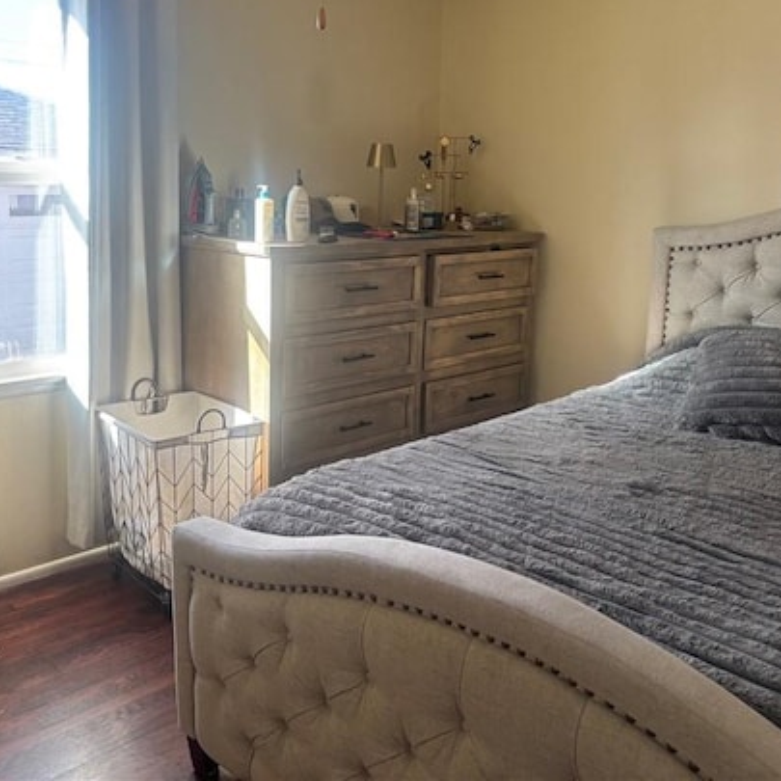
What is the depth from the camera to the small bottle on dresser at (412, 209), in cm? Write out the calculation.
Edge pixels: (414, 187), (412, 231)
True size across the line of sight ≈ 17.5 cm
Apparent size = √((414 − 412)² + (231 − 187)²) = 44 px
Focal length ≈ 890 px
Depth = focal length × true size / apparent size = 890 × 17.5 / 44 = 354.0 cm
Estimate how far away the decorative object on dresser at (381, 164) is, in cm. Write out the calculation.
Edge pixels: (381, 141), (381, 227)
True size across the line of sight ≈ 34.0 cm
Apparent size = 227 − 141 = 86 px
Depth = focal length × true size / apparent size = 890 × 34.0 / 86 = 351.9 cm
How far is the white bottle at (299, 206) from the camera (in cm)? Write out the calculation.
Edge pixels: (298, 171), (298, 242)
True size across the line of sight ≈ 23.3 cm
Apparent size = 242 − 171 = 71 px
Depth = focal length × true size / apparent size = 890 × 23.3 / 71 = 292.1 cm
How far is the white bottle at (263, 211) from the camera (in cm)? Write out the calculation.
Edge pixels: (263, 184), (263, 244)
True size across the line of sight ≈ 18.9 cm
Apparent size = 244 − 184 = 60 px
Depth = focal length × true size / apparent size = 890 × 18.9 / 60 = 280.4 cm
